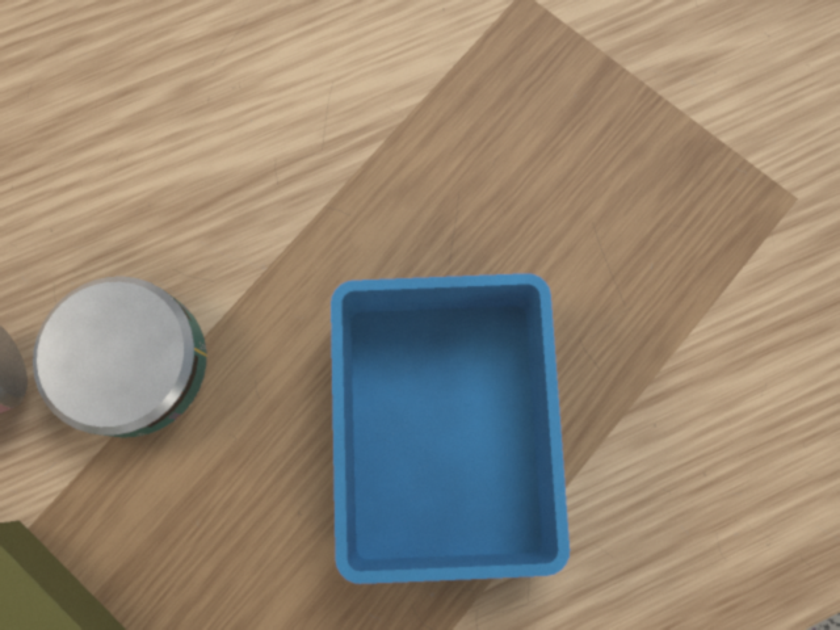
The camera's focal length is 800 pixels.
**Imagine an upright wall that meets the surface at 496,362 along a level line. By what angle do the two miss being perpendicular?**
0°

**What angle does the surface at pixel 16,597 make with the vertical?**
90°

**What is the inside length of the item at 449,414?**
13.5 centimetres

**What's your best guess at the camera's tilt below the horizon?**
79°

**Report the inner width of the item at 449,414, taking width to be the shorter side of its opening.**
9.9 centimetres

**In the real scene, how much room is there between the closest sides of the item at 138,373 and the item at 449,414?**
7.6 centimetres

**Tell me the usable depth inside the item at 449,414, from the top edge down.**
5.4 centimetres

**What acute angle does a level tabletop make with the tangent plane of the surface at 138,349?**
0°

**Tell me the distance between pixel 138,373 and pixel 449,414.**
16.7 centimetres

